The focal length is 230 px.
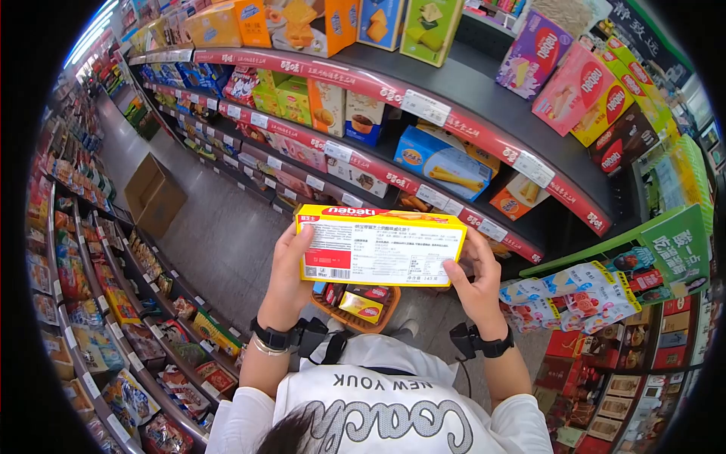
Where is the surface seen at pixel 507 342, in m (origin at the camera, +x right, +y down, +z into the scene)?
(0.191, 0.172, 0.278)

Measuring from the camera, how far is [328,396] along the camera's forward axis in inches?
8.80

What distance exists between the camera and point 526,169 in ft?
1.114

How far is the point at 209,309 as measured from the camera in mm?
1172

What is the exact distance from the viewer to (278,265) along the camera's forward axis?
25.2cm

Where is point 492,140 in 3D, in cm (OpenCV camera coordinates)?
(18.5, -14.3, 33.4)

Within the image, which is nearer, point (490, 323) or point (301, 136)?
point (490, 323)

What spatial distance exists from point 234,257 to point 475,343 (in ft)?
5.422

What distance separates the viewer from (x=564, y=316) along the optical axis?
60.4 cm

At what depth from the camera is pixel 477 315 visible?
0.911 feet

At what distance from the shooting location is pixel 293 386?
0.246m

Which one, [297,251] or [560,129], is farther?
[560,129]

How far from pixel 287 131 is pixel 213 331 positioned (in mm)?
1275

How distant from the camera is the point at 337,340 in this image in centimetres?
48.8

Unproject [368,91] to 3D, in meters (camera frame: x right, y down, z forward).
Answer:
(-0.019, -0.235, 0.356)

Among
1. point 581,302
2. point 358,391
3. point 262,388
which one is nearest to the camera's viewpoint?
point 358,391

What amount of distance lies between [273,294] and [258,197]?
149.2 centimetres

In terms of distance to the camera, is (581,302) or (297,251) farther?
(581,302)

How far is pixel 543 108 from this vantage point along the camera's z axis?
33.6 cm

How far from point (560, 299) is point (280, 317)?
0.802m

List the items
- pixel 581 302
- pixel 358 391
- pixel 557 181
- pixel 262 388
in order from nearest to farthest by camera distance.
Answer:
pixel 358 391 < pixel 262 388 < pixel 557 181 < pixel 581 302

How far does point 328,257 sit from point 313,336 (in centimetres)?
12.6

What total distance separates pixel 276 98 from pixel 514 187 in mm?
650
